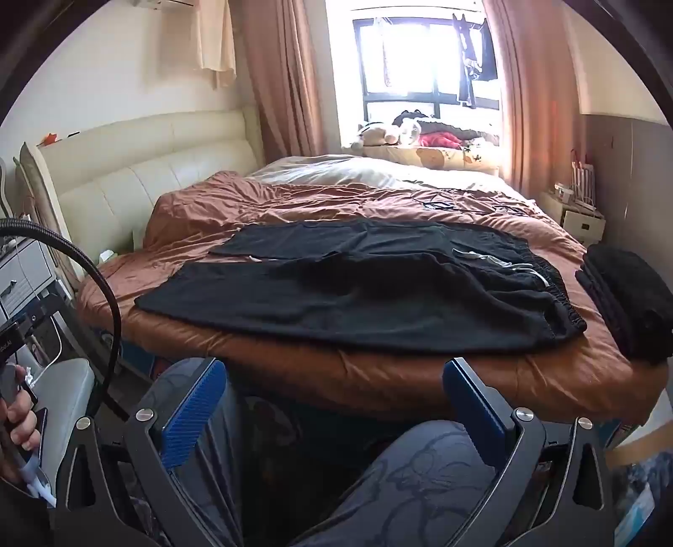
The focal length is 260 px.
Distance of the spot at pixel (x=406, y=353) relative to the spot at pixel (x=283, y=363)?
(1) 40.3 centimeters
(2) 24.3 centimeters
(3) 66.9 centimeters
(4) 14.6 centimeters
(4)

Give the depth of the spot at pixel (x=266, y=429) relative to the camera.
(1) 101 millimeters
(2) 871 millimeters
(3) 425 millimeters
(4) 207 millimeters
(3)

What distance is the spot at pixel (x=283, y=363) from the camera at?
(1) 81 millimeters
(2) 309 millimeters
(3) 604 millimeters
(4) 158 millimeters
(2)

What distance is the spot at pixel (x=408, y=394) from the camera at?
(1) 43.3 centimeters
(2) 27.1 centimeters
(2)

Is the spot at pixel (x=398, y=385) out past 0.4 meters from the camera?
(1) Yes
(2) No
(2)

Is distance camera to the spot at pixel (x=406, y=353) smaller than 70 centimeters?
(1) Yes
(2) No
(1)

